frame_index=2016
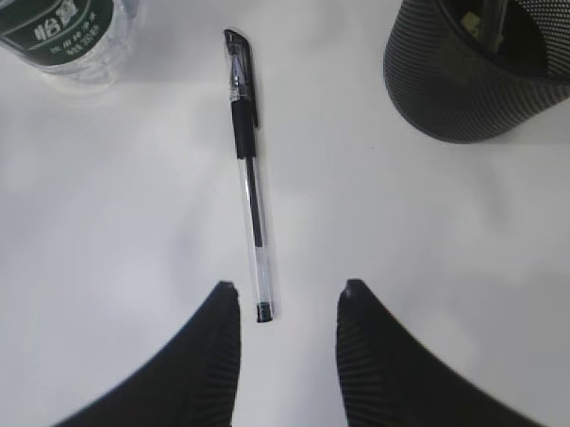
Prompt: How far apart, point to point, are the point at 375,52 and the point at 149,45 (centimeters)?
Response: They're about 12.3 cm apart.

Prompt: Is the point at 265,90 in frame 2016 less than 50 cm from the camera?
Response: yes

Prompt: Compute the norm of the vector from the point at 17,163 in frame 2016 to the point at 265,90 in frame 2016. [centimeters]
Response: It's about 14.1 cm.

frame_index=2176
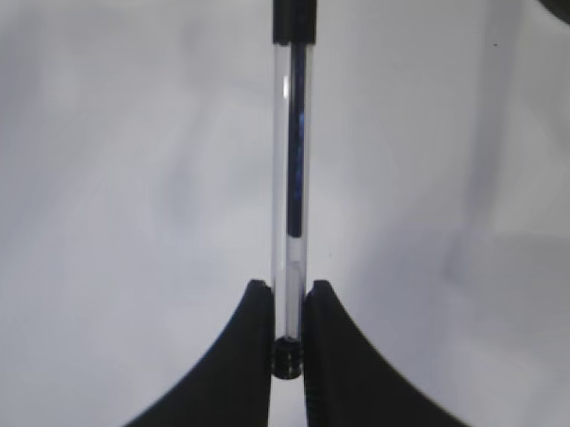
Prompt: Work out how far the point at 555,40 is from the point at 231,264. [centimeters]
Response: Estimated: 16.8 cm.

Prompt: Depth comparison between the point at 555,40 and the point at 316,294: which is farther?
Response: The point at 555,40 is deeper.

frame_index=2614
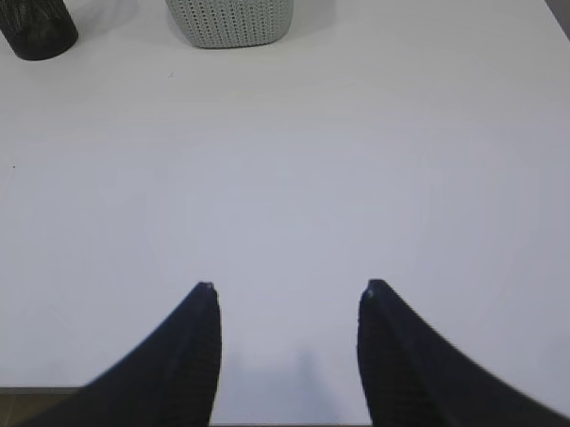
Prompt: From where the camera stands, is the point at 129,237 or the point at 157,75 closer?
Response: That's the point at 129,237.

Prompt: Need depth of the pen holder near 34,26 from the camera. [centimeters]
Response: The depth is 52.9 cm.

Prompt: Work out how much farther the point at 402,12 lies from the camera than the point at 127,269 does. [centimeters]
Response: 17.4 cm behind.

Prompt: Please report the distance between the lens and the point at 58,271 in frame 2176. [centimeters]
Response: It's 23.6 cm away.

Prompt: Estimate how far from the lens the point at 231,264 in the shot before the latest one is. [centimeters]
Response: That's 22.1 cm.

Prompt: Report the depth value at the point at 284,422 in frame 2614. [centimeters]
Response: It's about 30.5 cm away.

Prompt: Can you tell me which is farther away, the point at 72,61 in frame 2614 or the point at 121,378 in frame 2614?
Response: The point at 72,61 in frame 2614 is further.

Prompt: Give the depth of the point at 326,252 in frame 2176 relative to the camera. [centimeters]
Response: Depth: 21.2 cm.

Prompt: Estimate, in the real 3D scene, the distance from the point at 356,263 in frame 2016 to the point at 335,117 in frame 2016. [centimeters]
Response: approx 7.7 cm

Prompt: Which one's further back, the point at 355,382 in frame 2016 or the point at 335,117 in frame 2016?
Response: The point at 335,117 in frame 2016.

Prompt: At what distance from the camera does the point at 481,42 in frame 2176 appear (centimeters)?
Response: About 18.8 cm from the camera.

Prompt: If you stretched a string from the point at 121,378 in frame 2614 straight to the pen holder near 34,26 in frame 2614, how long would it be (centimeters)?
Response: Somewhere around 57.4 cm.

